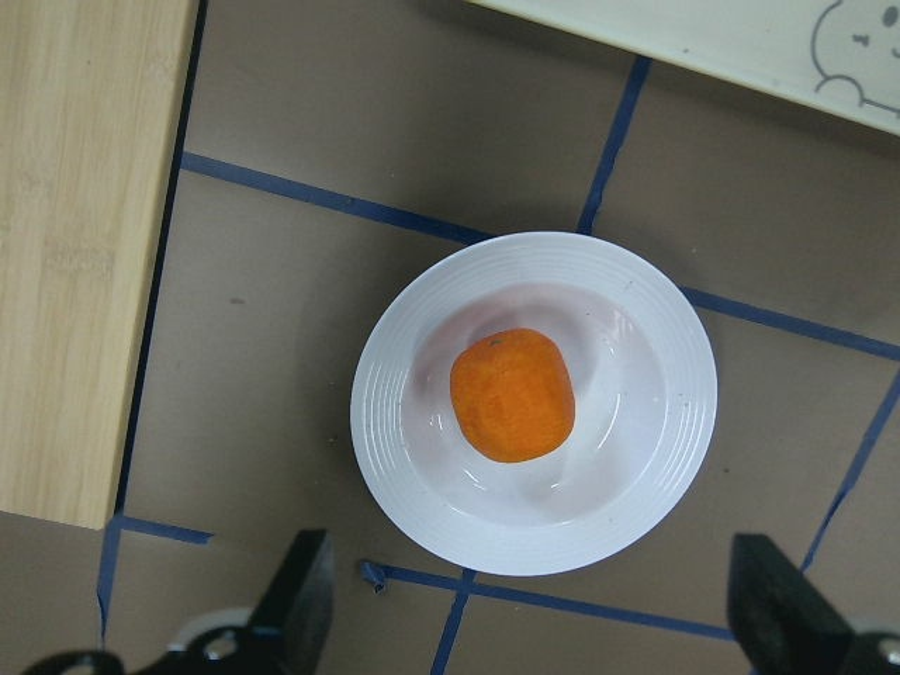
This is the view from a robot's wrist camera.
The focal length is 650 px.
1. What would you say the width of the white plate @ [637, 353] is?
Edge to edge, the white plate @ [637, 353] spans 22.8cm.
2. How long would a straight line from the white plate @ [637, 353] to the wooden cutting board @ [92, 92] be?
Straight-line distance, the white plate @ [637, 353] to the wooden cutting board @ [92, 92]: 34.9cm.
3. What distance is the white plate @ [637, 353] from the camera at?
The distance between the lens and the white plate @ [637, 353] is 41.1cm.
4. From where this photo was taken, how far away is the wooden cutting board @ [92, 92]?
Looking through the camera, the wooden cutting board @ [92, 92] is about 35.5cm away.
